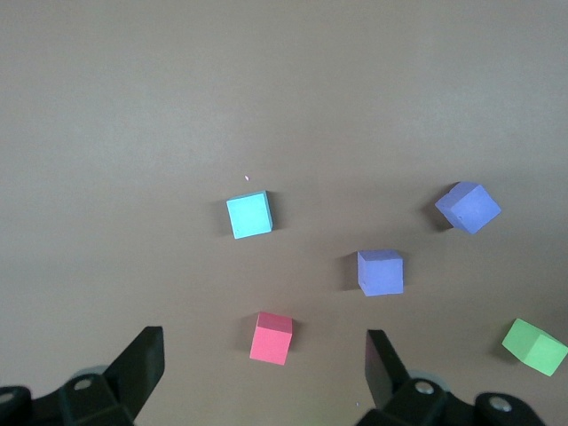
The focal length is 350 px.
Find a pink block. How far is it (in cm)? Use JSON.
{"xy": [272, 332], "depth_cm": 57.3}
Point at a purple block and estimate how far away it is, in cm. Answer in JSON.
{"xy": [379, 266], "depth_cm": 55.3}
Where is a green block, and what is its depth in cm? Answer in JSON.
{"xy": [527, 342], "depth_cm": 59.5}
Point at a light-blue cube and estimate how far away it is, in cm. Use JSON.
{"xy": [468, 208], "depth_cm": 54.1}
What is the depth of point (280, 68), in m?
0.553
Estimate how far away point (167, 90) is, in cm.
55.5
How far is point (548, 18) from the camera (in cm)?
55.0
